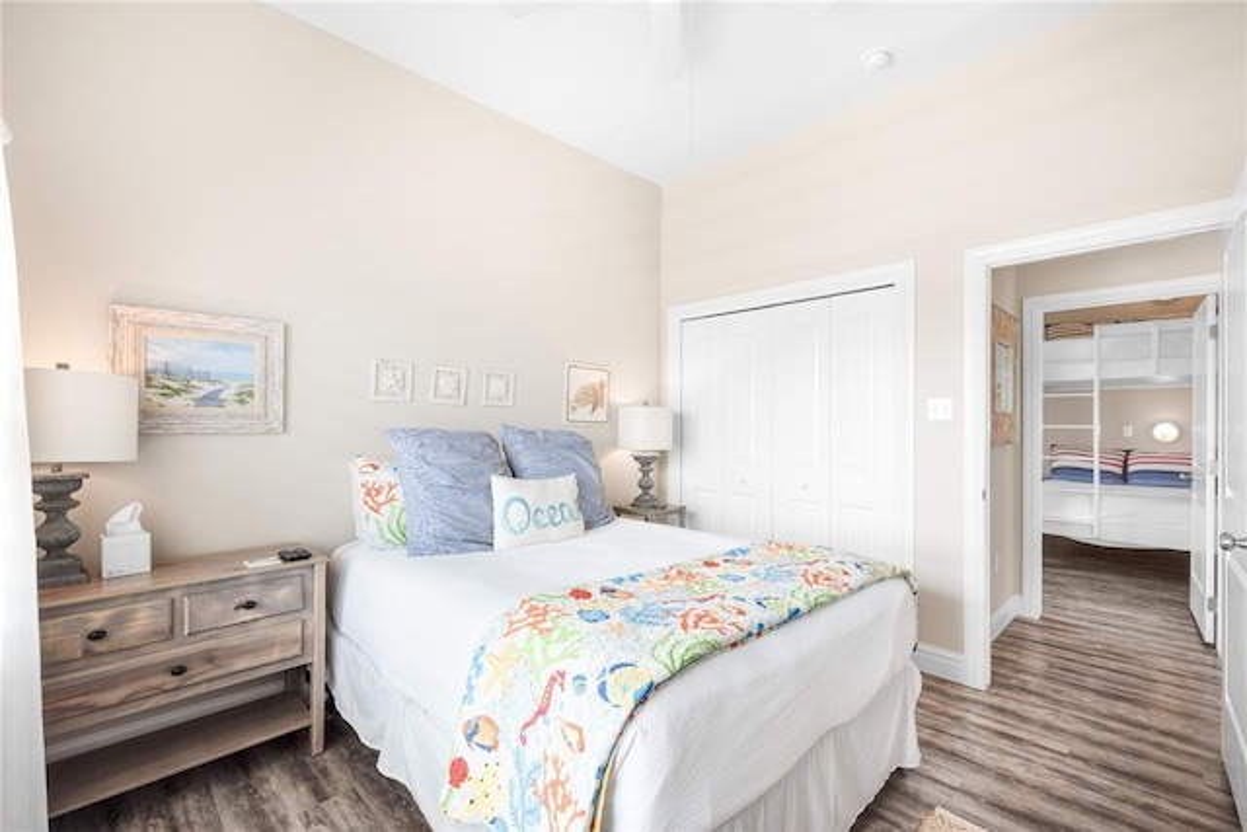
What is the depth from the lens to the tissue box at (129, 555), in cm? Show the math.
Edge pixels: (100, 555), (151, 555)
True span parallel to the image plane ≈ 17.2 cm
Span in the image = 151 - 100 = 51 px
Focal length ≈ 570 px
Distance = focal length × true span / span in the image = 570 × 17.2 / 51 = 192.2 cm
